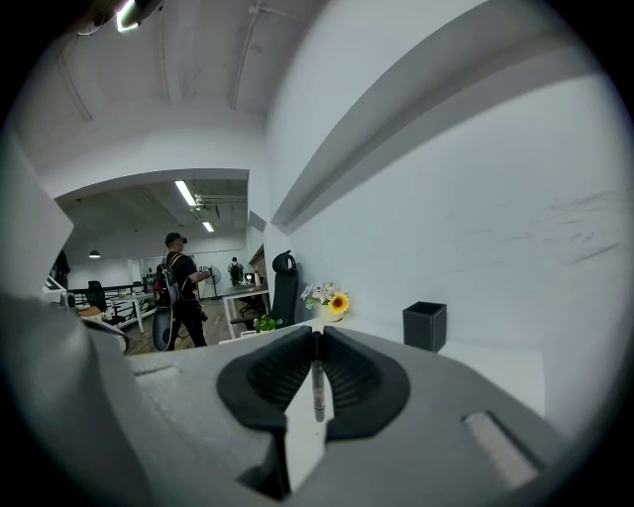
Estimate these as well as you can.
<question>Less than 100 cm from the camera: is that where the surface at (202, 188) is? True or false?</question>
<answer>false</answer>
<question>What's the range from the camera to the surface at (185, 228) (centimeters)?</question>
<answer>439.4 cm</answer>
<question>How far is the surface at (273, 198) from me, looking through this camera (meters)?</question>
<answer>1.198 m</answer>
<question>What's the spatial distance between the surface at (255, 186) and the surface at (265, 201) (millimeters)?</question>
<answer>204 mm</answer>
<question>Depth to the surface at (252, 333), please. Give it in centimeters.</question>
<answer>101.8 cm</answer>
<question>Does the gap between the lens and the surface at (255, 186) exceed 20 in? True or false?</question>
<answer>true</answer>
